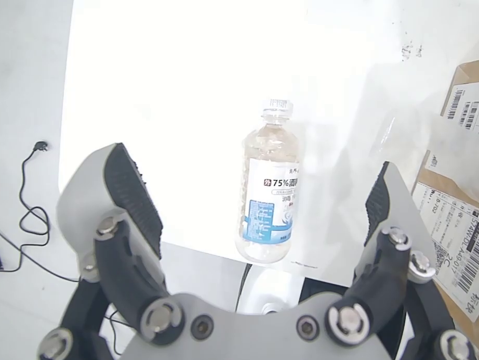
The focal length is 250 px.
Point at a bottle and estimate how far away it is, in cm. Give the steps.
Position in the image: (269, 149)
Opposite edges: (263, 263), (275, 99)
Apparent size = sqrt((275 - 263)^2 + (263 - 99)^2) = 164 px
Actual size: about 18.2 cm
Depth = focal length * actual size / apparent size = 250 * 18.2 / 164 = 27.7 cm
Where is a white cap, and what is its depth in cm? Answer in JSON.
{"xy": [281, 108], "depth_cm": 26.1}
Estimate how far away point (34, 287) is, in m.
1.116
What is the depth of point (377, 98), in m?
0.292
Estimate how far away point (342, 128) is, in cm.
30.3
